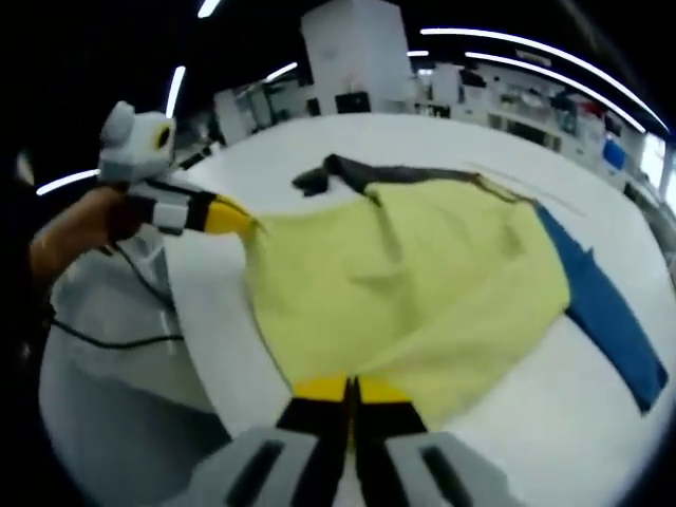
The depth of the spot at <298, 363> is 163 millimetres.
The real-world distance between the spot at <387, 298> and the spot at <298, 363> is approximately 94 millimetres.
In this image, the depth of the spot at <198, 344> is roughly 186 millimetres.
